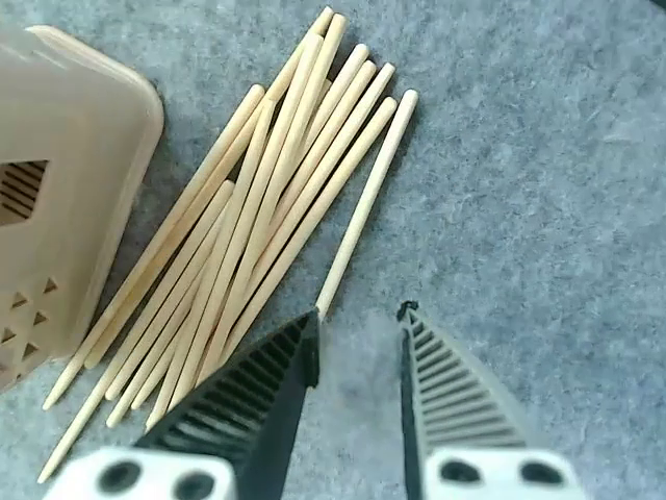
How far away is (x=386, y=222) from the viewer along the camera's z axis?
0.19 meters

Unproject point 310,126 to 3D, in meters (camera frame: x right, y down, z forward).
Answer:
(-0.008, -0.049, 0.184)

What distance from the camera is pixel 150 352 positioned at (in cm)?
22.1

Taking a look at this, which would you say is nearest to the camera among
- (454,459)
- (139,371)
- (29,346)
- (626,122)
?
(454,459)

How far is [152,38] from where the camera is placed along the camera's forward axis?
0.628 feet

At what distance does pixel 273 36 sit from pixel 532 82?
99 mm

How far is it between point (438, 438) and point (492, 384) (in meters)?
0.02

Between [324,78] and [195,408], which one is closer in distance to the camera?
[195,408]

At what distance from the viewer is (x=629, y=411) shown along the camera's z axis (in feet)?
0.64

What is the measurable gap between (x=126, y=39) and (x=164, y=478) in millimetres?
182

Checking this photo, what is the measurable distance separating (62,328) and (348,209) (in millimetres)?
137

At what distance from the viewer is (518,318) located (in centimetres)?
19.3

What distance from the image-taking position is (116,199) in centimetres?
19.8

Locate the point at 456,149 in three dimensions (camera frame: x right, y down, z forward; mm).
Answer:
(48, -40, 182)

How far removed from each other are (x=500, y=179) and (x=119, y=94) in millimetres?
147

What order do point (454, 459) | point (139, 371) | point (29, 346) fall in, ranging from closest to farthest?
1. point (454, 459)
2. point (29, 346)
3. point (139, 371)

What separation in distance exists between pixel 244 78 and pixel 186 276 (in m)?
0.09

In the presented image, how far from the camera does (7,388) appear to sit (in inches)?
7.46

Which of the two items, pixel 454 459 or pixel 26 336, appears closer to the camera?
pixel 454 459

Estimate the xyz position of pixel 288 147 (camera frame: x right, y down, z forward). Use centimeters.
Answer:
(-1.7, -4.1, 18.2)

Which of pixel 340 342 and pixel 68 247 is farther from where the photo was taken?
pixel 340 342

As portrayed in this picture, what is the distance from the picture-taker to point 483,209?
18.6cm

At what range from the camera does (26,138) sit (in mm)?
133
